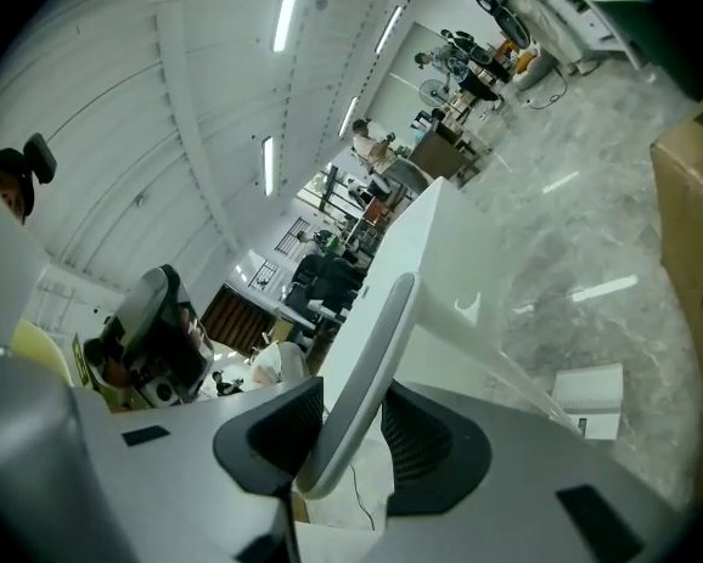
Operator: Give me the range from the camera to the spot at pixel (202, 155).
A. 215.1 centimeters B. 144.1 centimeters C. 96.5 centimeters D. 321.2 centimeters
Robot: B
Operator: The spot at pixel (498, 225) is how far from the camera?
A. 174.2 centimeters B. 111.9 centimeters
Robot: B
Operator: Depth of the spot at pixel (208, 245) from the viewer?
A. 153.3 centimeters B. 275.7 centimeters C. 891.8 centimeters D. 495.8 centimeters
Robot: B
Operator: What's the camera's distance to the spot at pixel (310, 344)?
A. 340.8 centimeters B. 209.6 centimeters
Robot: A
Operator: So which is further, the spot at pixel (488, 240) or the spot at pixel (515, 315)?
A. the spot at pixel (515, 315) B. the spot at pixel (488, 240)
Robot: B
